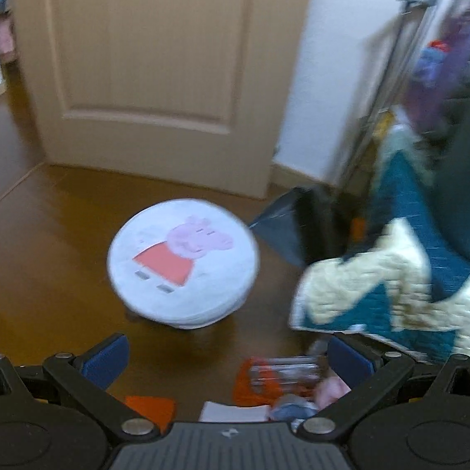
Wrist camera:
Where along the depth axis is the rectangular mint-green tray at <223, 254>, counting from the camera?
No rectangular mint-green tray in view, so I can't say.
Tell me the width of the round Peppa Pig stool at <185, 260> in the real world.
28 centimetres.
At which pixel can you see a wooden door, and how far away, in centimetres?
<158, 81>, 68 centimetres
